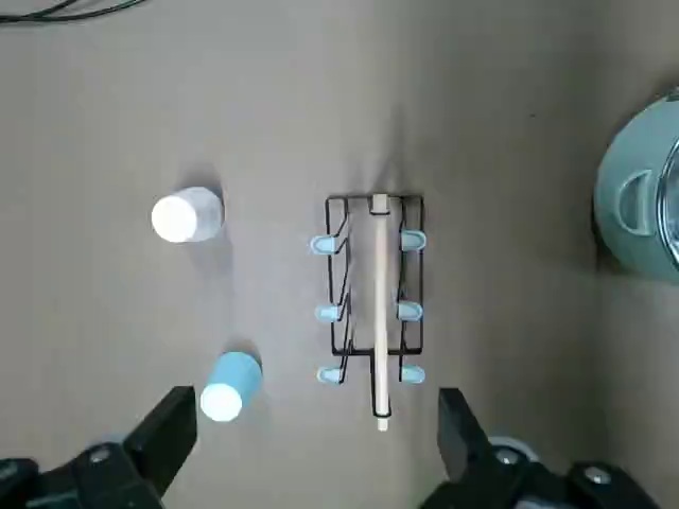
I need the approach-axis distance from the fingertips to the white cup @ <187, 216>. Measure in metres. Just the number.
0.347
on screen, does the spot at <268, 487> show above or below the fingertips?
below
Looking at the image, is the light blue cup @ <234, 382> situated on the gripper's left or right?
left
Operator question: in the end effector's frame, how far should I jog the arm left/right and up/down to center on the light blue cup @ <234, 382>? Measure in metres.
0.138 to the left, 0.158 down
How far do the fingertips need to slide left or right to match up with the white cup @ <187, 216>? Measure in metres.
0.184 to the left
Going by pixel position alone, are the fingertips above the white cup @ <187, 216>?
no
